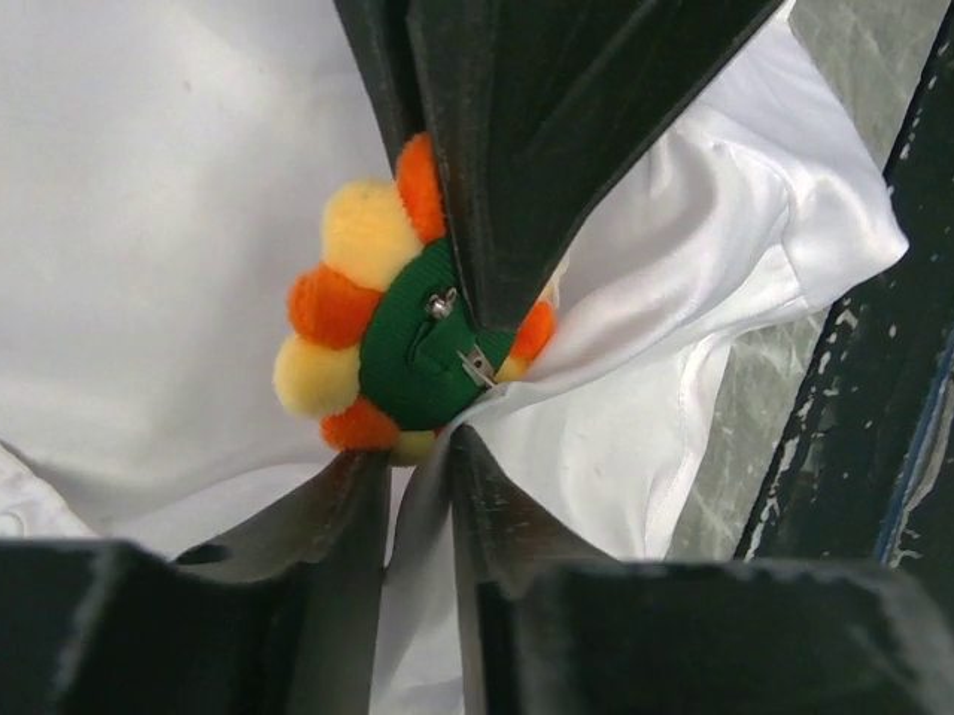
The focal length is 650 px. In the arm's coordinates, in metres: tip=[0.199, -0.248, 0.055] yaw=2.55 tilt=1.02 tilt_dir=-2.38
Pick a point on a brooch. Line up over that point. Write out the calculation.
Brooch: pixel (400, 335)
Spot straight below the gripper: (421, 436)
Offset right in the image ≈ -0.014 m
Offset up in the image ≈ 0.019 m
Image right, in the arm's axes = (cos(yaw), sin(yaw)) = (cos(2.55), sin(2.55)) = (-0.830, 0.558)
Image up, in the arm's axes = (-sin(yaw), cos(yaw)) = (-0.558, -0.830)
Move = offset right × image right + offset up × image up = -0.014 × (-0.830, 0.558) + 0.019 × (-0.558, -0.830) = (0.001, -0.024) m
Target = tip + move = (0.199, -0.248) + (0.001, -0.024) = (0.200, -0.272) m
Distance to move = √(0.001² + (-0.024)²) = 0.024 m
Lined up before moving (within 0.02 m)? 0.024 ≥ 0.02, so no
